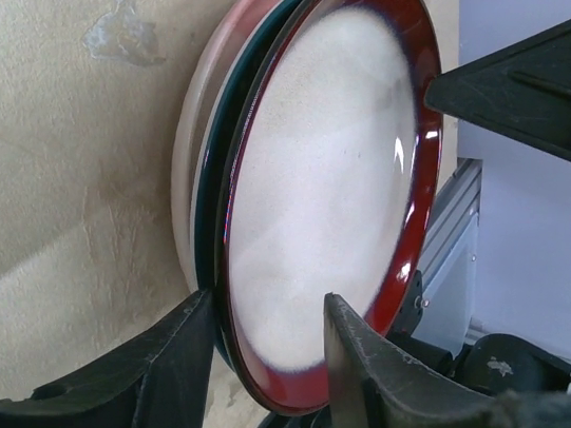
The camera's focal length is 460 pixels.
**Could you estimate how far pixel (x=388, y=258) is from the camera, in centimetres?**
About 28.4 cm

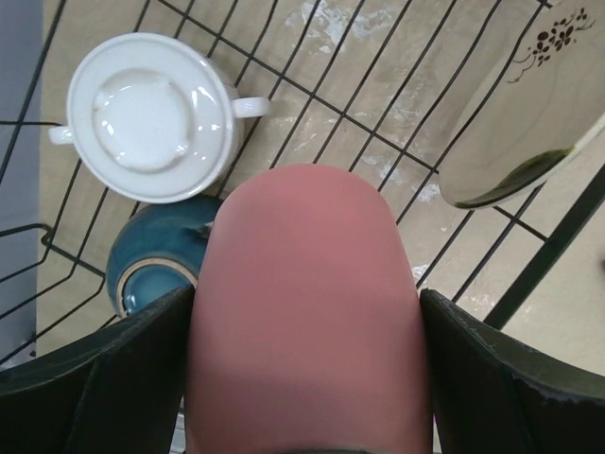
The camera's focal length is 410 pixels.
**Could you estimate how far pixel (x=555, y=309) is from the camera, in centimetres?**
About 34.1 cm

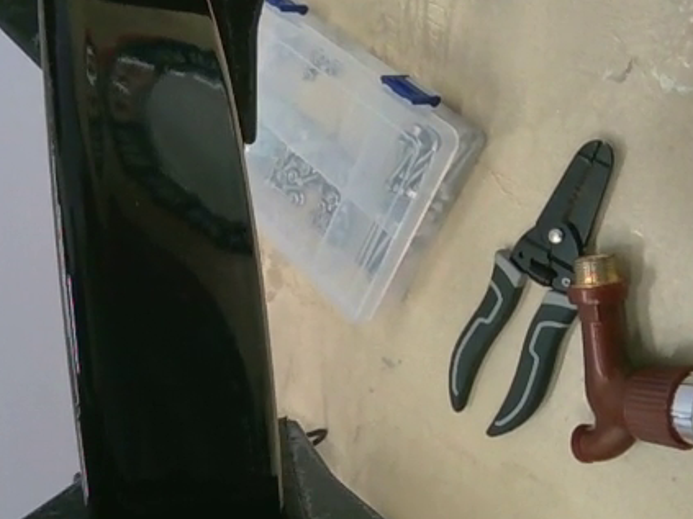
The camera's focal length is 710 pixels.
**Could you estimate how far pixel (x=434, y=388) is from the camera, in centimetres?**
About 45.8 cm

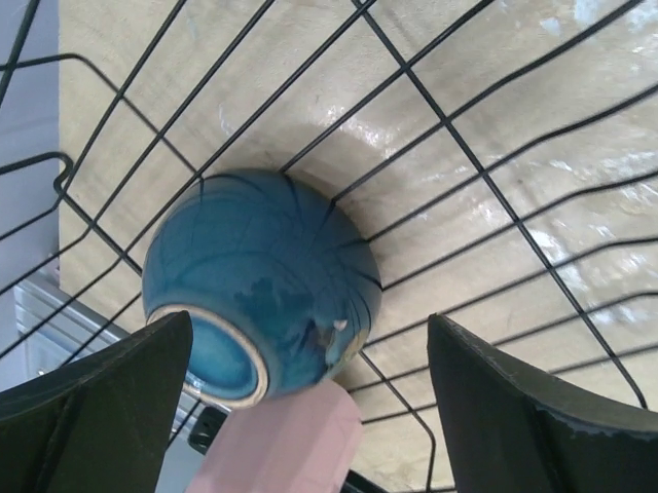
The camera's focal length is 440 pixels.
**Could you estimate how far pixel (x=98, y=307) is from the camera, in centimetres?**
About 37.8 cm

